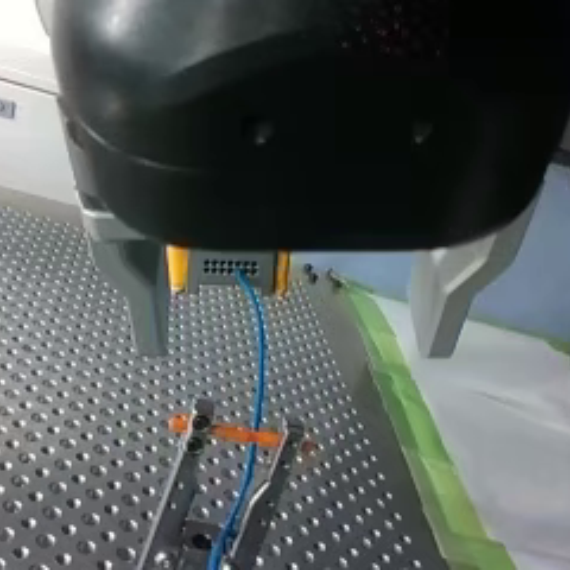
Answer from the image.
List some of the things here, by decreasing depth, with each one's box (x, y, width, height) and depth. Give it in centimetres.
- green tape: [344, 283, 171, 287], 45.8 cm
- orange plastic clip: [169, 413, 147, 41], 19.0 cm

